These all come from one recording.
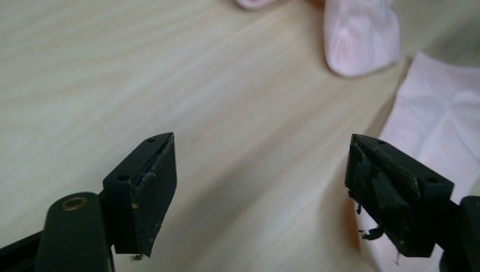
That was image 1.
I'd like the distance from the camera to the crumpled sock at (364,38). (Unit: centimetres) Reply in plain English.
It's roughly 18.5 centimetres from the lens.
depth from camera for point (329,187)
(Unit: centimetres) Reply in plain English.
About 15.7 centimetres from the camera.
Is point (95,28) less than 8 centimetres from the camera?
No.
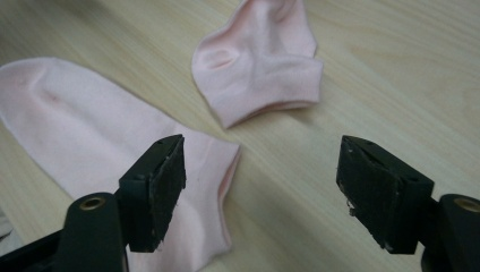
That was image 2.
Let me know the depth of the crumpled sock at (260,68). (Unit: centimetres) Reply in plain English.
It's roughly 15.4 centimetres from the lens.
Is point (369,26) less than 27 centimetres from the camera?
Yes.
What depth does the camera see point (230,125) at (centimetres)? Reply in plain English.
It's about 15.9 centimetres away.
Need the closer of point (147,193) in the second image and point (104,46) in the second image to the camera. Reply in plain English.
Point (147,193) in the second image is closest.
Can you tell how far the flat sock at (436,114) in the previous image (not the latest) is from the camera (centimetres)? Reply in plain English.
The flat sock at (436,114) in the previous image (not the latest) sits about 18.3 centimetres away.
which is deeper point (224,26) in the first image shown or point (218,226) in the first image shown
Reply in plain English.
It's point (224,26) in the first image shown.
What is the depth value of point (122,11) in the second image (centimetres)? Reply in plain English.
I'd say 21.3 centimetres.
